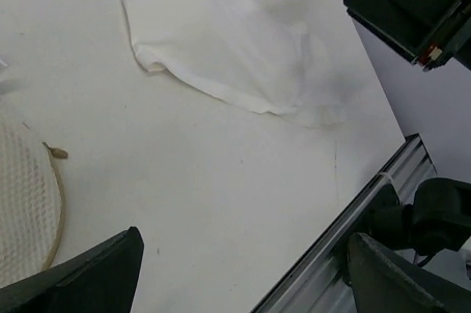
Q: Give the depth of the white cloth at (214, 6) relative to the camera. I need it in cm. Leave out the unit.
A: 47.8
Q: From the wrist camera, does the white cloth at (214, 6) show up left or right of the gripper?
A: left
